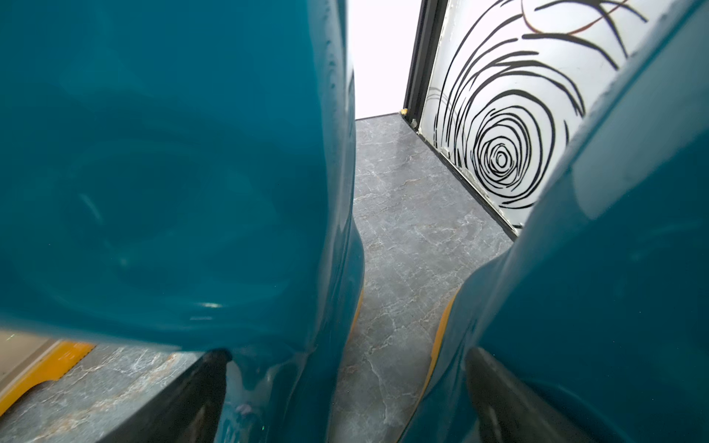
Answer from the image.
Q1. Give me the depth of point [63, 393].
A1. 18.7 centimetres.

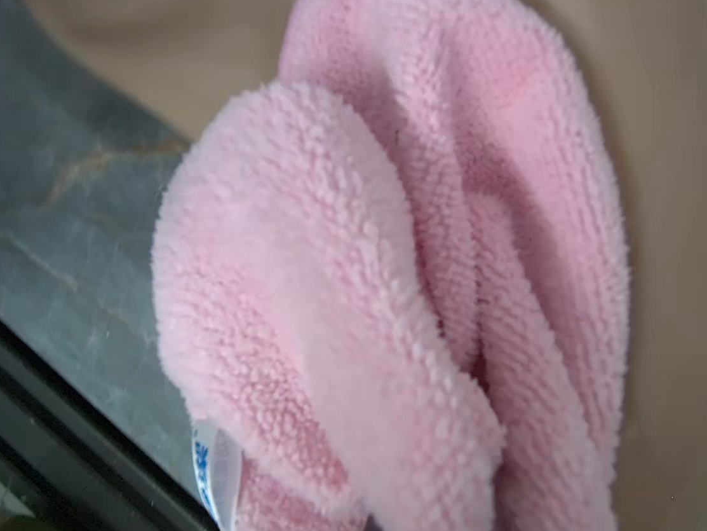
Q2. Give me the depth of the cloth at pixel [385, 283].
A2. 7.3 centimetres.

